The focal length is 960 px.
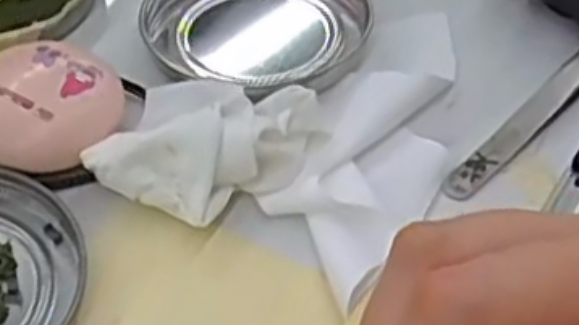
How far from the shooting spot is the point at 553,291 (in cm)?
14.8

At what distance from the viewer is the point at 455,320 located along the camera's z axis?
144 millimetres

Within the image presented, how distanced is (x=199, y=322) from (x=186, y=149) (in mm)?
50

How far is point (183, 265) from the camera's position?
0.28 meters

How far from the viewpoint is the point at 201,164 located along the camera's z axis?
0.922ft

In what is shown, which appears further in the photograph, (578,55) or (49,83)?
(578,55)

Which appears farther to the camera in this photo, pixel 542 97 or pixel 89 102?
pixel 542 97

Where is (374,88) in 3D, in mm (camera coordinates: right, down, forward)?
(28, -25, 318)

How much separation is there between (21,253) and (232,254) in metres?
0.06

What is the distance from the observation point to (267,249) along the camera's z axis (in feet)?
0.94

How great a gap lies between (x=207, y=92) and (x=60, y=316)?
0.272 feet

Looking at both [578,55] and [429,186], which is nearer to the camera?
[429,186]

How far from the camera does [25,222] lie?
0.29 metres

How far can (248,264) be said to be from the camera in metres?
0.28

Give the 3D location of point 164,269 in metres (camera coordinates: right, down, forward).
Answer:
(-0.036, 0.031, 0.277)

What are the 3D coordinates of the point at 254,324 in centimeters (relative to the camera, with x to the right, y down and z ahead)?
(-1.0, 4.5, 26.7)

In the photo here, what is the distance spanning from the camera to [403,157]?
0.31m

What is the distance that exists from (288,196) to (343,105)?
0.149 feet

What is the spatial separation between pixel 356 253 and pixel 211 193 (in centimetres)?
4.6

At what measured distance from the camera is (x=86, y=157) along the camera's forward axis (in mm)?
284

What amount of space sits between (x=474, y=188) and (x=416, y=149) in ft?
0.07
